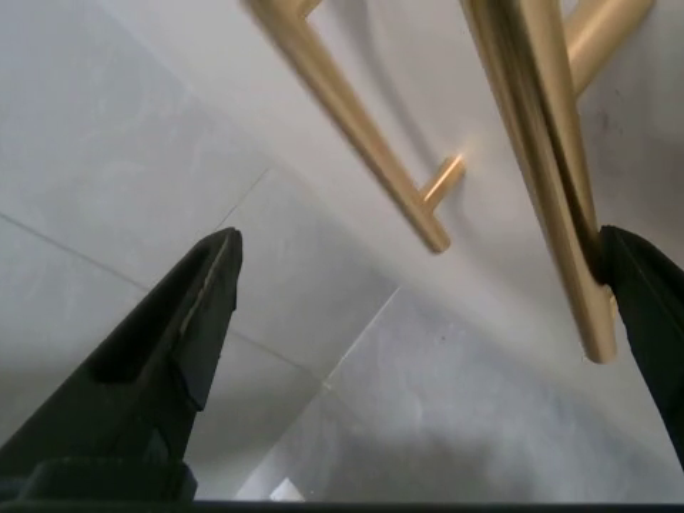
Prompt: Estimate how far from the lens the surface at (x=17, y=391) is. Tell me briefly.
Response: Approximately 56.4 cm.

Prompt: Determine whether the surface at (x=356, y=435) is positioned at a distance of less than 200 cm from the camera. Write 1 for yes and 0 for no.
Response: 1

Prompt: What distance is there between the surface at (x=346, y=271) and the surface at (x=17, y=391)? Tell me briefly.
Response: Somewhere around 45.8 cm.

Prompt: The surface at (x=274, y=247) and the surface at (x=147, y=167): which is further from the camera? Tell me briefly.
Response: The farther one is the surface at (x=274, y=247).

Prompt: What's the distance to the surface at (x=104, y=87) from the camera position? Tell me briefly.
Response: Close to 47.3 cm.

